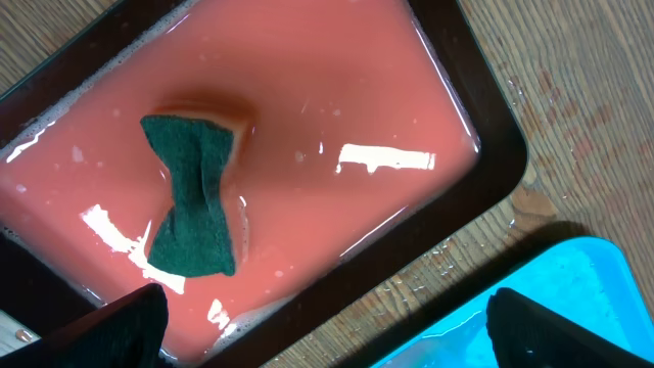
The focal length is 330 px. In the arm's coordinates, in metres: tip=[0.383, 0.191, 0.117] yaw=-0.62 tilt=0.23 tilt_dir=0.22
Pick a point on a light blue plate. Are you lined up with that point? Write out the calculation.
Light blue plate: pixel (575, 279)
Spot straight below the gripper: (297, 186)
Offset right in the image ≈ 0.221 m
Offset up in the image ≈ -0.086 m
Image right, in the arm's axes = (cos(yaw), sin(yaw)) = (cos(-0.62), sin(-0.62)) = (0.814, -0.581)
Image up, in the arm's axes = (-sin(yaw), cos(yaw)) = (0.581, 0.814)
Move = offset right * image right + offset up * image up = 0.221 * (0.814, -0.581) + (-0.086) * (0.581, 0.814) = (0.130, -0.198) m
Goal = tip + move = (0.383, 0.191) + (0.130, -0.198) = (0.513, -0.007) m
Length of the move = sqrt(0.130^2 + (-0.198)^2) = 0.237 m
Lined up (within 0.02 m)? 0.237 >= 0.02, so no
